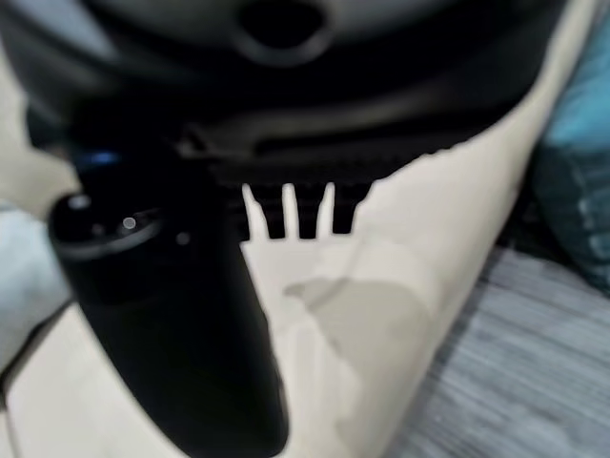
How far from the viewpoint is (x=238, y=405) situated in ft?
0.265

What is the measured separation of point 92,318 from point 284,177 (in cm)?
5.3

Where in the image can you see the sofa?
[401, 257]

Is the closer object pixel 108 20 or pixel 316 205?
pixel 108 20

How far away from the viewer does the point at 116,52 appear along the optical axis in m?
0.041

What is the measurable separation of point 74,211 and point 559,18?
0.096m

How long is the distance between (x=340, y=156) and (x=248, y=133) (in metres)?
0.021

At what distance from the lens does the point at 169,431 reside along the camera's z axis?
0.080 m

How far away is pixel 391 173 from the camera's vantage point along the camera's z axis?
0.250 ft

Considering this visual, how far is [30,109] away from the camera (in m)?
0.061

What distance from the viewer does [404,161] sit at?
70 mm

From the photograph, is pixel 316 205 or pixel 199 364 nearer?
pixel 199 364

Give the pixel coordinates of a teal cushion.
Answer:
(572,191)

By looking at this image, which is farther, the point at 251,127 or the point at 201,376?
the point at 201,376

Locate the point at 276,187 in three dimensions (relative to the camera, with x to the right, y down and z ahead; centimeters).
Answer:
(-1.0, -1.9, 10.8)

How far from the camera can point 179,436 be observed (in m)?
0.081

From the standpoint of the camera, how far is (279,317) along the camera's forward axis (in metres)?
0.220

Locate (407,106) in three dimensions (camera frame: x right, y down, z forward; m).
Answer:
(0.018, -0.023, 0.050)
